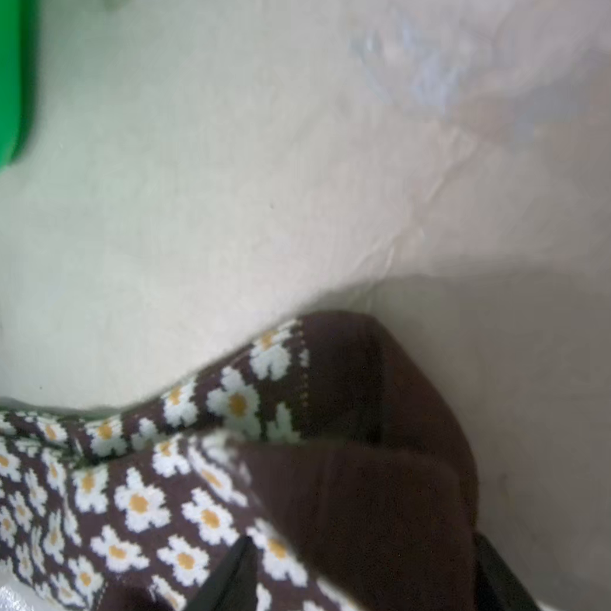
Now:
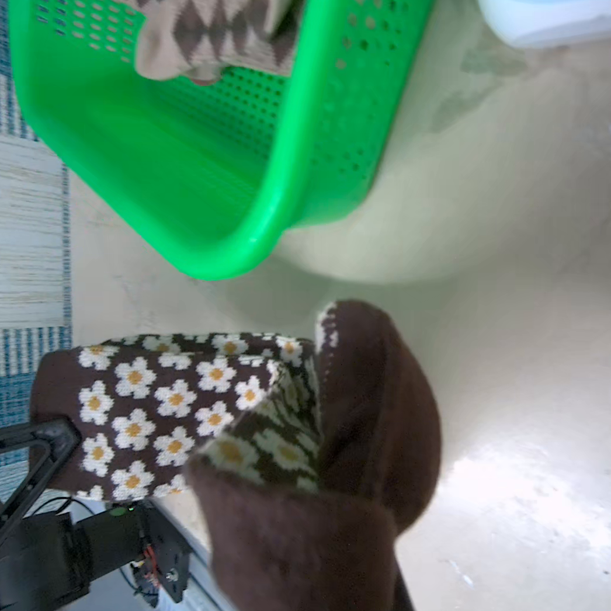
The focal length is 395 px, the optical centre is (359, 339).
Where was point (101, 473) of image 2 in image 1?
moved
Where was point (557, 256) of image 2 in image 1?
[324, 294]
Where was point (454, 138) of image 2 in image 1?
[139, 28]
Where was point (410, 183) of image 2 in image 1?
[89, 118]
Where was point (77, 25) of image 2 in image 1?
out of view
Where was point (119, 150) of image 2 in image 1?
out of view
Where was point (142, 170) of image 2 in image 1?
out of view
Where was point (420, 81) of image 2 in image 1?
out of view
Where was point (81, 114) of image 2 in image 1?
out of view
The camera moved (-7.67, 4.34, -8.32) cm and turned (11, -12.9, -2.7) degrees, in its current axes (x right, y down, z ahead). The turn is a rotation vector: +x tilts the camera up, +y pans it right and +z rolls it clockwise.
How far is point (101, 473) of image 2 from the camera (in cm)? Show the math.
Same point in image 1: it moved, so can't triangulate
Depth ≈ 21.4 cm
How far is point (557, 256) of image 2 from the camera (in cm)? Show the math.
Same point in image 1: (324, 294)
Lens distortion: small
Without the rotation = (324, 294) rotated by (-11, 12.9, 2.7) degrees = (414, 371)
Parallax in x = 414 - 557 = -143 px
Pixels from centre = 414 - 359 = 55 px
Depth = (focal length * move right - pixels from centre * move ahead) / parallax = (395 * (-7.67) - 55 * (-8.32)) / (-143) = (-3029.65 - (-457.6)) / (-143) = -2572.05 / (-143) = 18.0 cm
